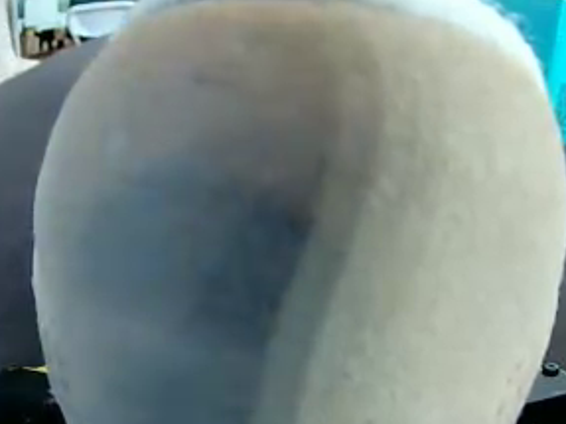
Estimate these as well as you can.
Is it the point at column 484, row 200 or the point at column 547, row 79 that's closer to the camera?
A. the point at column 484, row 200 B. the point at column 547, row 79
A
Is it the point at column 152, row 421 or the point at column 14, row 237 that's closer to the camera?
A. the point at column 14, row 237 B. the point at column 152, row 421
B
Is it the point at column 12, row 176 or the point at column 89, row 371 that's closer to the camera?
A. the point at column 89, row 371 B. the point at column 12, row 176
A
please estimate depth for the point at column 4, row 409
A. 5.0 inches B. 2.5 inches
B
